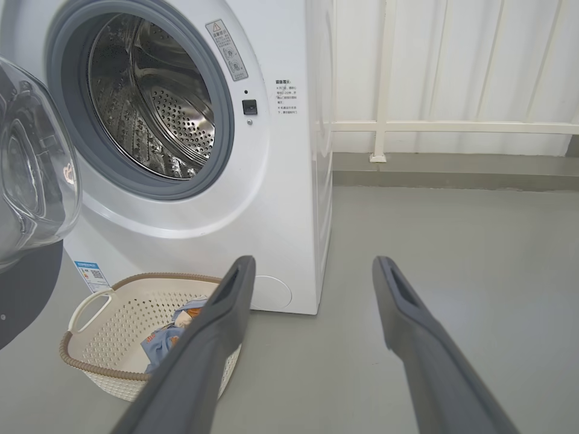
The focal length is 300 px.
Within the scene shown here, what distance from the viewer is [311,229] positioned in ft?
1.71

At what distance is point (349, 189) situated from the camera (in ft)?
4.01

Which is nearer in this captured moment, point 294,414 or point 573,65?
point 294,414

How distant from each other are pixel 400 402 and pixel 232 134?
0.52m

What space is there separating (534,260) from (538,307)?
0.19 m

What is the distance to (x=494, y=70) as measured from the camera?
1050mm

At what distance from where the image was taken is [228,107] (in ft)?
1.50

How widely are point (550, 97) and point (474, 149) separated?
1.035ft

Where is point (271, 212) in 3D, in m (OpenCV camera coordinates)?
(-0.030, -0.008, 0.518)

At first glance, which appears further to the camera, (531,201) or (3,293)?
(531,201)

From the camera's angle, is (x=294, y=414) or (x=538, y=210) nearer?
(x=294, y=414)

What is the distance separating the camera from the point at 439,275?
29.13 inches

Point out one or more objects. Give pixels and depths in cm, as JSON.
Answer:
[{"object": "grey floor", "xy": [522, 289], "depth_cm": 67.0}, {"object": "white railing", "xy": [497, 127], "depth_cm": 110.5}, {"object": "grey kerb", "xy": [510, 175], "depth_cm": 109.8}]

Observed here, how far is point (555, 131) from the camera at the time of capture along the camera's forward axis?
1058mm

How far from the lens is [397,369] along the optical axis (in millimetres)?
537

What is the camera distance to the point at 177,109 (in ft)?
2.51

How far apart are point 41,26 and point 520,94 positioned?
1398 mm

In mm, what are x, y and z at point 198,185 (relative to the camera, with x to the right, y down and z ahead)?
(-162, -56, 545)
